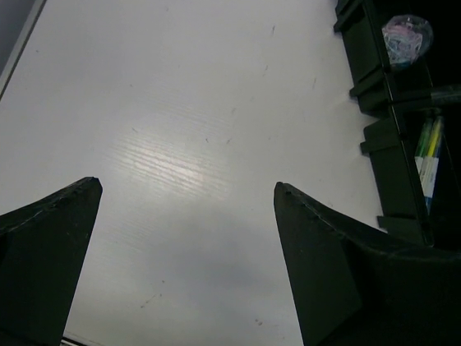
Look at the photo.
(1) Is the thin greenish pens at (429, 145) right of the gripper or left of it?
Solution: Right
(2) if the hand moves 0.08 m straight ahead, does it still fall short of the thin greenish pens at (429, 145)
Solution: Yes
